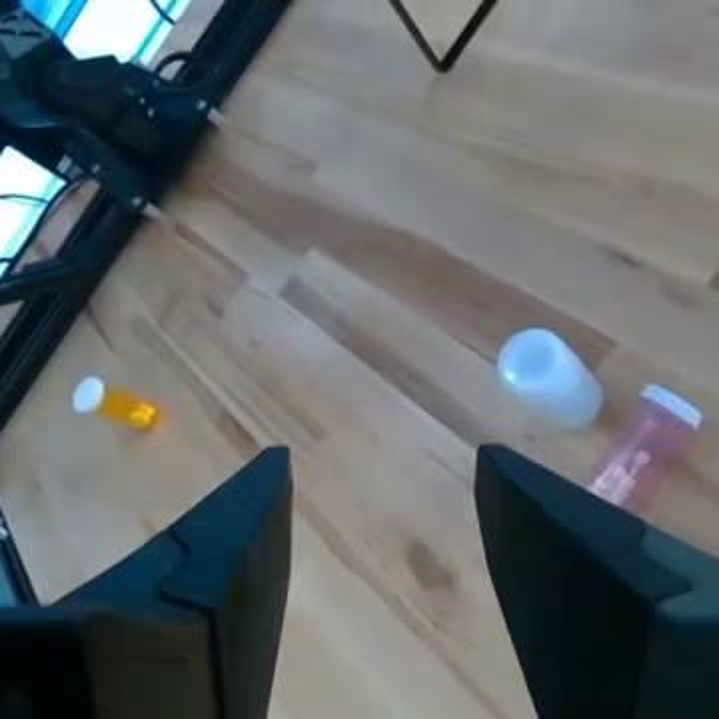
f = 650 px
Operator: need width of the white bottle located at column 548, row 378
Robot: 3.0 centimetres
